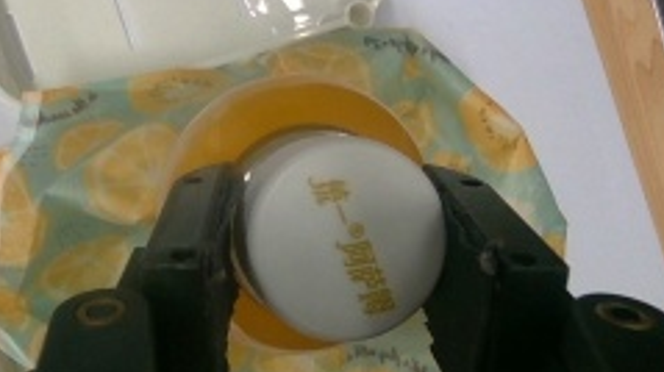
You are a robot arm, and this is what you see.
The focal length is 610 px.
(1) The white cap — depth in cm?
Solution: Around 9.1 centimetres
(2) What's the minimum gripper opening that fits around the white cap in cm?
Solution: Around 3.1 centimetres
